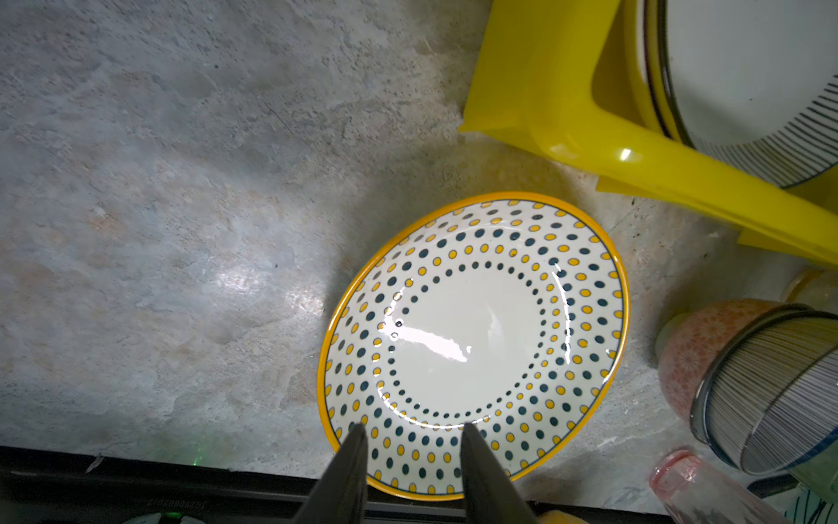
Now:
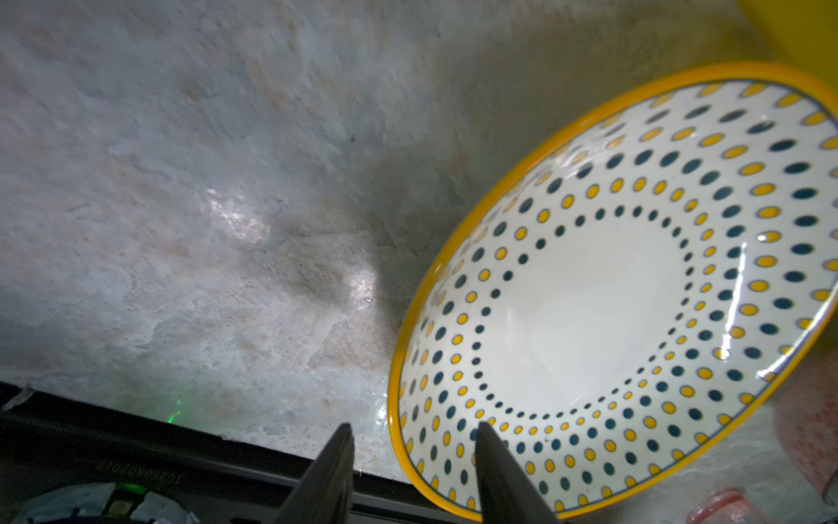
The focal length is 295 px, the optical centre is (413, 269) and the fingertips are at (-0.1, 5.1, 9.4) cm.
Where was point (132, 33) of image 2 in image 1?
[144, 245]
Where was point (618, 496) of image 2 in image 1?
[533, 465]
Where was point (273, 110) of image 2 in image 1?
[226, 262]
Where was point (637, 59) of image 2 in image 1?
[443, 179]
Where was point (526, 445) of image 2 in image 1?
[458, 438]
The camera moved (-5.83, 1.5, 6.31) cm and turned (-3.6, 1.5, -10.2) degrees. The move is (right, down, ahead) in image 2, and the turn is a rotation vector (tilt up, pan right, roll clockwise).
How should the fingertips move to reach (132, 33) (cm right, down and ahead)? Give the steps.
In image 1: (144, 245)
Lens distortion: small, but non-square pixels can throw off triangulation
Estimated depth ≈ 8.0 cm
Right of the camera ≈ -7.6 cm
Down from the camera ≈ -6.0 cm
From the fingertips = (right, down, depth) - fingertips = (-7.6, -6.0, 8.0) - (-0.1, 5.1, 9.4) = (-7.5, -11.1, -1.4) cm
Between the fingers? no
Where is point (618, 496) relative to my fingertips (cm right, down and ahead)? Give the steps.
In image 1: (533, 465)
Lens distortion: small
Corrected for the turn = (533, 465) rotated by (3.6, -1.5, 10.2) degrees = (486, 454)
Shift in x = 486 - 618 = -132 px
Pixels from centre = 486 - 413 = 73 px
Depth = (focal length · move right - pixels from centre · move ahead) / shift = (295 · (-5.83) - 73 · 6.31) / (-132) = (-1719.85 - 460.63) / (-132) = -2180.48 / (-132) = 16.5 cm
Right of the camera ≈ 11.6 cm
Down from the camera ≈ 11.9 cm
From the fingertips = (right, down, depth) - fingertips = (11.6, 11.9, 16.5) - (-0.1, 5.1, 9.4) = (11.7, 6.8, 7.1) cm
Between the fingers? no
